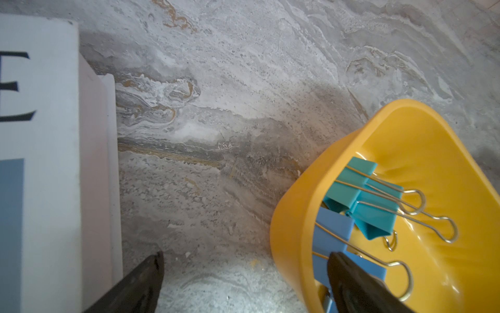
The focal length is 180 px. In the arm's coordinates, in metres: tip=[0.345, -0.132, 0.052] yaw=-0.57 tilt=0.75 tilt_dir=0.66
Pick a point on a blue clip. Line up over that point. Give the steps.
Blue clip: at (334, 230)
Where the gripper would land: (231, 242)
Error right in the picture ≈ 0.071 m
Error up in the picture ≈ 0.008 m
Picture right, in the arm's axes = (cos(yaw), sin(yaw)) = (cos(-0.57), sin(-0.57)) = (0.842, -0.540)
Picture up, in the arm's axes = (-sin(yaw), cos(yaw)) = (0.540, 0.842)
Move = error right × picture right + error up × picture up = 0.071 × (0.842, -0.540) + 0.008 × (0.540, 0.842) = (0.064, -0.032) m
Target = tip + move = (0.345, -0.132) + (0.064, -0.032) = (0.409, -0.164) m
Length of the move = √(0.064² + (-0.032)²) = 0.072 m
Lined up before the move (within 0.02 m)? 0.072 ≥ 0.02, so no
